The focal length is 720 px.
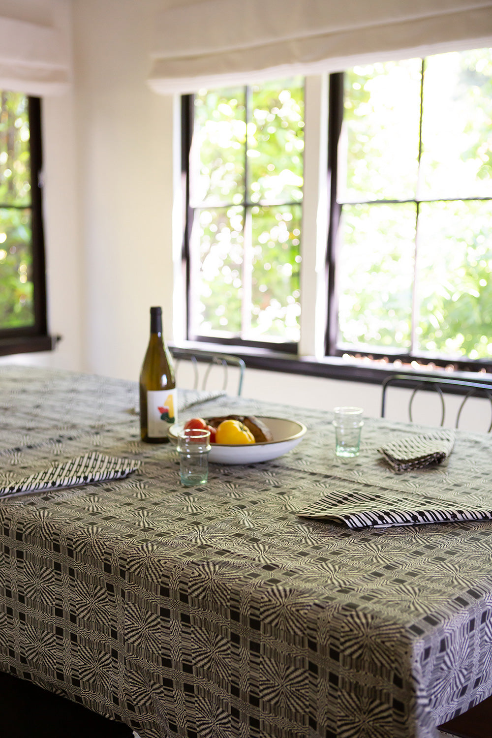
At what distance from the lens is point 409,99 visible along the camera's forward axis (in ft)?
10.6

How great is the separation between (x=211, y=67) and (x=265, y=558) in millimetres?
3194

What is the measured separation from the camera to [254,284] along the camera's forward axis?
3.87 meters

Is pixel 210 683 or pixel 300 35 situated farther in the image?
pixel 300 35

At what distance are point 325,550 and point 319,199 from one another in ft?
8.68

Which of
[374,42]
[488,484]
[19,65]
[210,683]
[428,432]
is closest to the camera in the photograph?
[210,683]

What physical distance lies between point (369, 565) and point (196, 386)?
7.07 ft

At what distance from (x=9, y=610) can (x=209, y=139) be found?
3.19 meters

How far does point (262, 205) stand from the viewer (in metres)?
3.77

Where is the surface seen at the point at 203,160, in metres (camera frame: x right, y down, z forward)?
(-0.24, -1.16, 4.01)

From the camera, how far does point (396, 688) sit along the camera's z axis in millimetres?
824

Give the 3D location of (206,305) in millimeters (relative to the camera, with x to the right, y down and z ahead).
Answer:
(-223, -361, 4117)

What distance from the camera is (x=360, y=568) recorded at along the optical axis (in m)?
1.02

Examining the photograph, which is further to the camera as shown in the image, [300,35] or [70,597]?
[300,35]

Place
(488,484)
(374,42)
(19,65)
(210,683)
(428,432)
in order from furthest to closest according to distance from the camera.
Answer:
1. (19,65)
2. (374,42)
3. (428,432)
4. (488,484)
5. (210,683)

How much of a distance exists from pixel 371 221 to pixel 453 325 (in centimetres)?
64

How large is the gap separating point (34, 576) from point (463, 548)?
701mm

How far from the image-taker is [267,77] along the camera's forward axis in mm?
3500

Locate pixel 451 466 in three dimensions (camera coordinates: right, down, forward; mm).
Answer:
(446, 212, 1564)

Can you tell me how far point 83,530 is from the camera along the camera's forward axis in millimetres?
1168

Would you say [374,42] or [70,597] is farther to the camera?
[374,42]

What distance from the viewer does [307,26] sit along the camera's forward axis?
10.8ft

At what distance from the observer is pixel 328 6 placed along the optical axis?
323 centimetres
